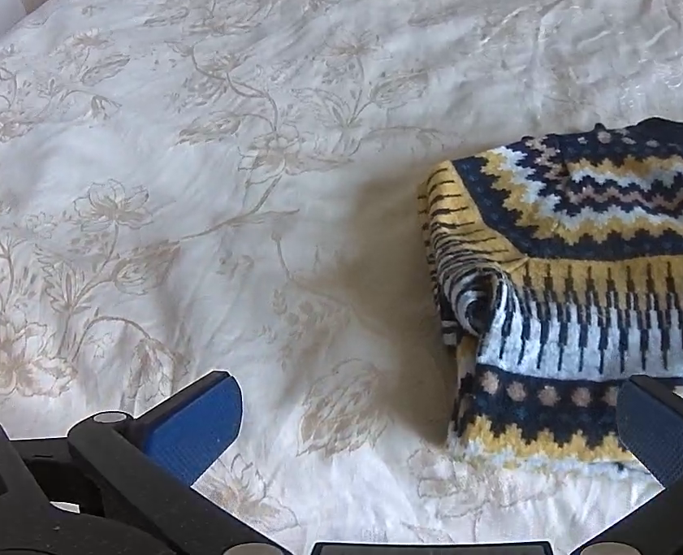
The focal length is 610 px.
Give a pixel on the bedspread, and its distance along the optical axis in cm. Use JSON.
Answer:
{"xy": [151, 154], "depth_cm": 43.3}

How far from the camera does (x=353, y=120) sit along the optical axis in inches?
17.48

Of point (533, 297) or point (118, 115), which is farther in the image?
point (118, 115)

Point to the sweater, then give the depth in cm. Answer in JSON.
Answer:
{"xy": [599, 288], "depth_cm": 30.2}

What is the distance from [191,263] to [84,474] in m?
0.288

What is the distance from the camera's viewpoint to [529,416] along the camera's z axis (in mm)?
271

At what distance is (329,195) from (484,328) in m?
0.148

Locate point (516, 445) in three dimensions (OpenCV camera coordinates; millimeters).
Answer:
(80, 79, 266)

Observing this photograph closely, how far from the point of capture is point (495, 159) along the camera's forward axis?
388 mm

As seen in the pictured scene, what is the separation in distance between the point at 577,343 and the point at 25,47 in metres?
0.635

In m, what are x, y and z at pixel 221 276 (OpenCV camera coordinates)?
(-0.073, 0.000, 0.362)

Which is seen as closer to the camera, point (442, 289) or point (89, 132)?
point (442, 289)

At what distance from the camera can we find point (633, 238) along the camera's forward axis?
0.320 m

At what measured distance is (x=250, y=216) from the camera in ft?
1.275

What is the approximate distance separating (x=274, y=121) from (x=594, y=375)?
0.978 feet

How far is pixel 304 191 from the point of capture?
39.9cm

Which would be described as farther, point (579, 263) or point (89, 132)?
point (89, 132)

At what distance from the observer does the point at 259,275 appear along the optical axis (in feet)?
1.188

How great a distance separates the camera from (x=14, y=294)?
340 mm
